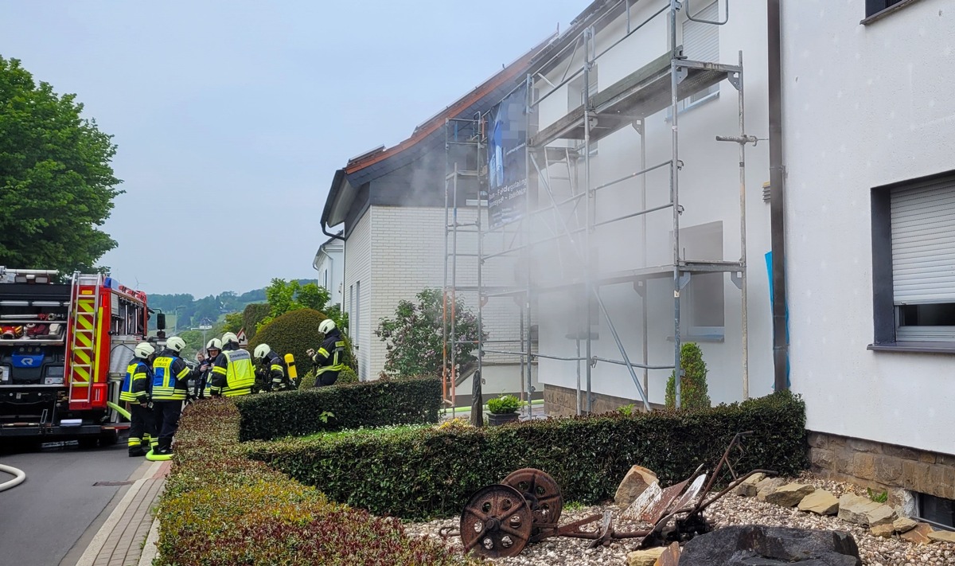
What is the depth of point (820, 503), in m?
6.473
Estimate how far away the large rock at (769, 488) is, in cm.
694.9
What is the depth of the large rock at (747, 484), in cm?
709.0
